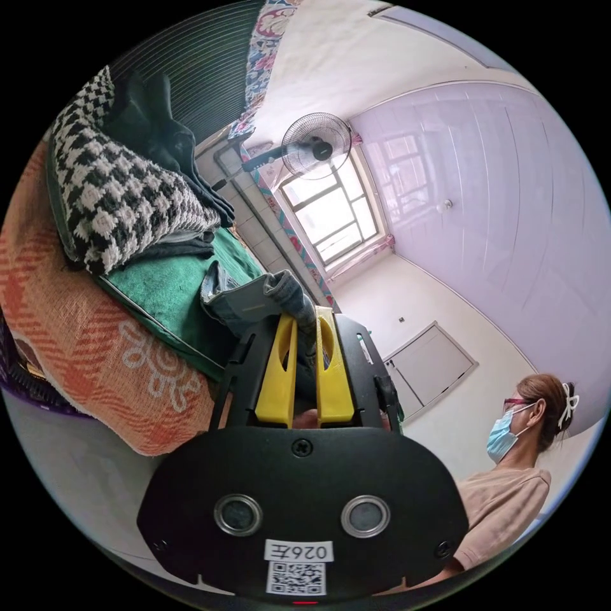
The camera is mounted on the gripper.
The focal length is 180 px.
Could you work out the distance between point (433, 286) and point (436, 300)? I need it in m.
=> Approximately 0.54 m
2 m: is point (467, 337) farther than that from the camera?
=> Yes
For my depth test, please say which of point (436, 300) and point (409, 393) is the farther object.
=> Point (436, 300)
Check whether point (460, 338) lies at a greater depth than point (240, 189).
=> Yes
Tell me how far into the scene point (433, 286) sits, measured from the camera. I need it in m.
=> Approximately 4.67 m
Measure point (409, 393) to point (240, 189), straight line. I need it in m.
=> Approximately 4.76 m
Depth reading at point (230, 183)? I need it in m.
=> Approximately 1.60 m
